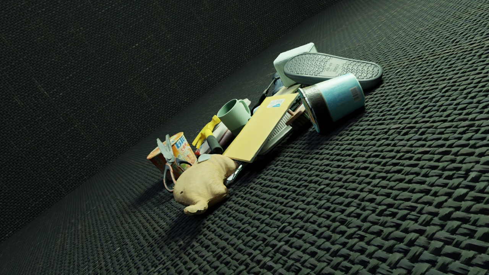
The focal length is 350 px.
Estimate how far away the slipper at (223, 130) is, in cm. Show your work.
Edges: (247, 98), (202, 153)
Physical size parallel to the image plane ≈ 24.9 cm
Size in the image = √((247 − 202)² + (153 − 98)²) = 71 px
Distance = focal length × physical size / size in the image = 350 × 24.9 / 71 = 122.7 cm
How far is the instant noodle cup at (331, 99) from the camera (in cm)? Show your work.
Edges: (307, 112), (362, 88)
Physical size parallel to the image plane ≈ 13.4 cm
Size in the image = √((362 − 307)² + (112 − 88)²) = 60 px
Distance = focal length × physical size / size in the image = 350 × 13.4 / 60 = 78.2 cm
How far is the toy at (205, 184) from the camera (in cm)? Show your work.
Edges: (183, 212), (236, 162)
Physical size parallel to the image plane ≈ 16.6 cm
Size in the image = √((236 − 183)² + (212 − 162)²) = 73 px
Distance = focal length × physical size / size in the image = 350 × 16.6 / 73 = 79.6 cm
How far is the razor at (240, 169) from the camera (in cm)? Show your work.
Edges: (225, 185), (256, 156)
Physical size parallel to the image plane ≈ 10.0 cm
Size in the image = √((256 − 225)² + (185 − 156)²) = 42 px
Distance = focal length × physical size / size in the image = 350 × 10.0 / 42 = 83.3 cm
